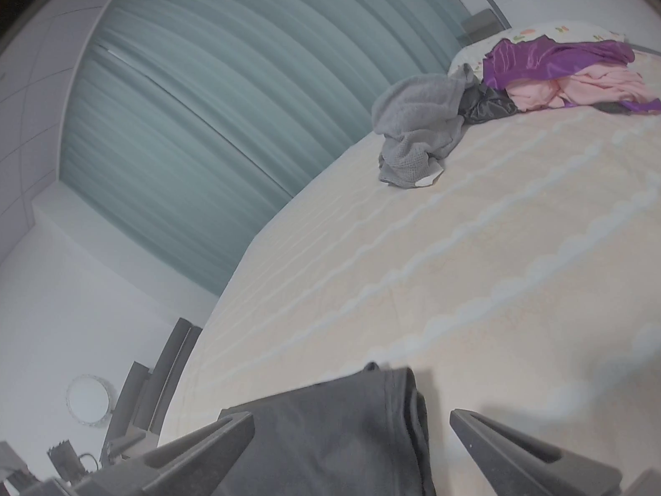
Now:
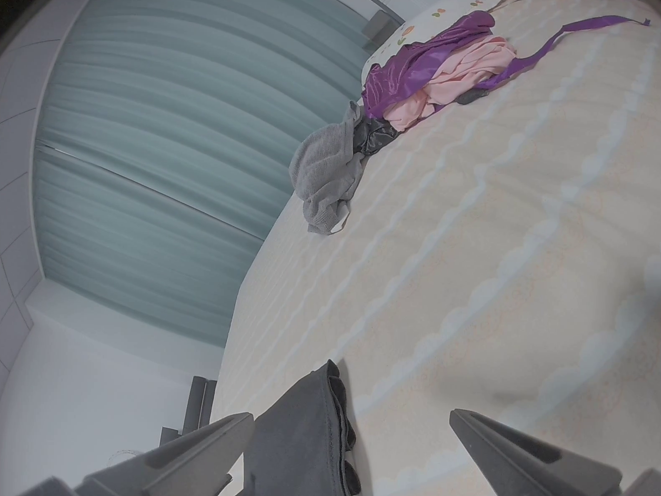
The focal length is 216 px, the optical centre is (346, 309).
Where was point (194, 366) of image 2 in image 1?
[184, 307]
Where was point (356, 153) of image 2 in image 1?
[459, 114]
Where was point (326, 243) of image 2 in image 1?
[402, 197]
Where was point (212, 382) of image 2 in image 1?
[197, 330]
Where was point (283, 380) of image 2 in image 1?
[299, 357]
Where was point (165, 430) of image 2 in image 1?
[136, 365]
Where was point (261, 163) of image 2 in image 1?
[316, 117]
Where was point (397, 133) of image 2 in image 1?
[516, 110]
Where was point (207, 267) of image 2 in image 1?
[225, 210]
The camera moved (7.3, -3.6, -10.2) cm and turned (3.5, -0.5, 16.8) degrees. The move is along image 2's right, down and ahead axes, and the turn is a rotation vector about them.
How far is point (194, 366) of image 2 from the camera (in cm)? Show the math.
Same point in image 1: (184, 307)
Lens distortion: too large to triangulate
Depth ≈ 213.9 cm
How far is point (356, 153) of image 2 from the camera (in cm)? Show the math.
Same point in image 1: (459, 114)
Lens distortion: too large to triangulate
Depth ≈ 38.6 cm
